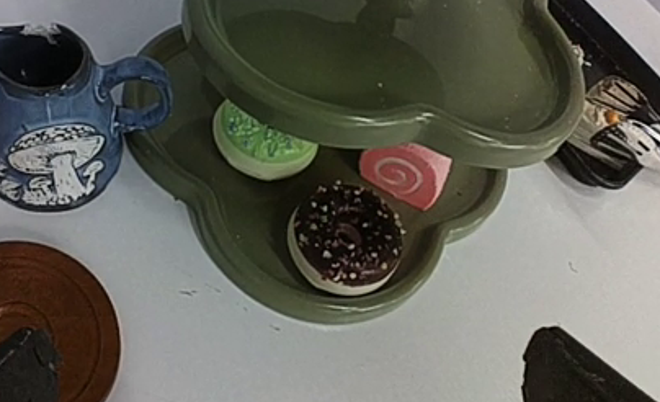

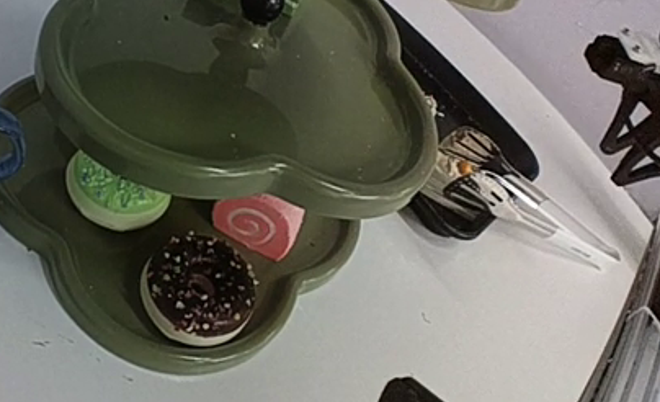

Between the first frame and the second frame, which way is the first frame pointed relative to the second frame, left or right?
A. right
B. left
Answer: B. left
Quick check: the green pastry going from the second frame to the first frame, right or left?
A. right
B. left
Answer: A. right
